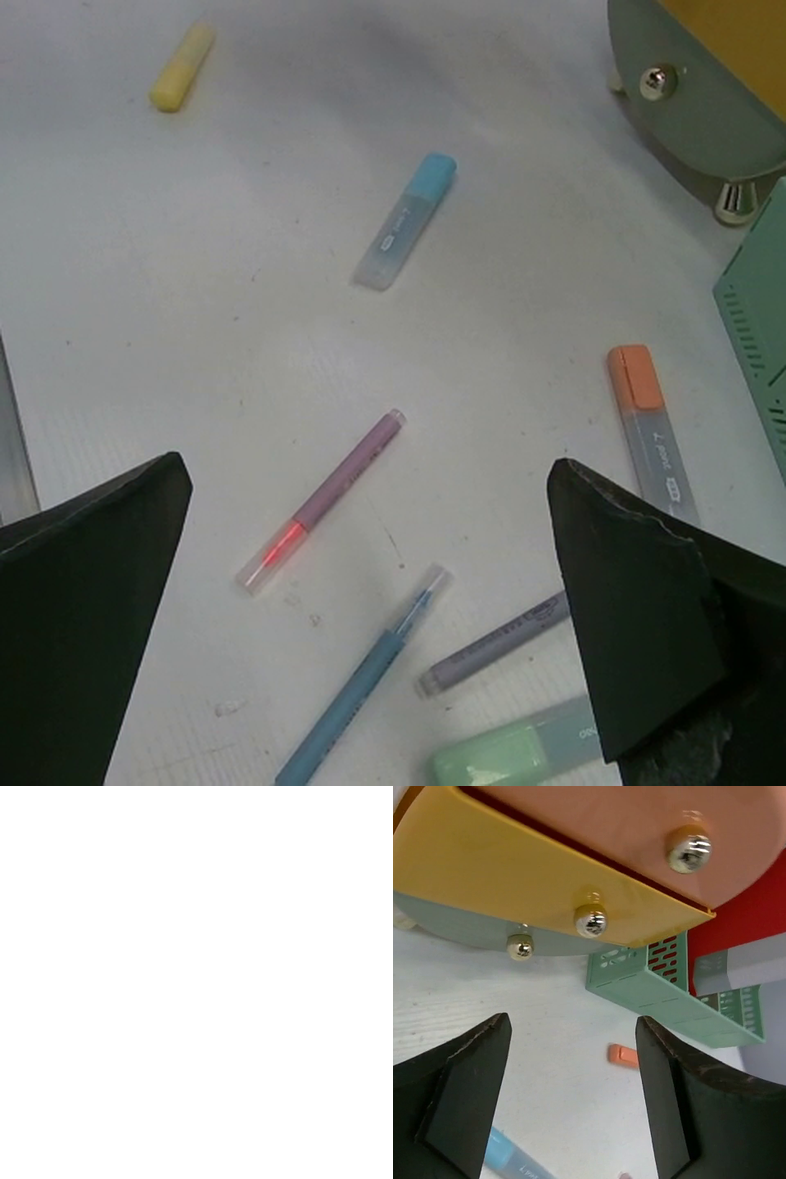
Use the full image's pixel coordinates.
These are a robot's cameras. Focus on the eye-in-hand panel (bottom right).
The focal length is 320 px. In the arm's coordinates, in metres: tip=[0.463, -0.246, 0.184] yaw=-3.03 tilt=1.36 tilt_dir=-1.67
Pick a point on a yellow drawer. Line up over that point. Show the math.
Yellow drawer: at (515, 876)
Where the gripper would land: (440, 1060)
Offset right in the image ~ -0.027 m, ignoring height (the point only appears right of the landing spot because of the viewpoint)
Offset up in the image ~ 0.081 m
Image right, in the arm's axes = (cos(yaw), sin(yaw)) = (cos(-3.03), sin(-3.03)) = (-0.994, -0.111)
Image up, in the arm's axes = (-sin(yaw), cos(yaw)) = (0.111, -0.994)
Move = offset right * image right + offset up * image up = -0.027 * (-0.994, -0.111) + 0.081 * (0.111, -0.994) = (0.036, -0.078) m
Target = tip + move = (0.463, -0.246) + (0.036, -0.078) = (0.499, -0.324) m
Length of the move = sqrt(0.036**2 + (-0.078)**2) = 0.086 m
Lined up before the move (within 0.02 m)? 0.086 >= 0.02, so no
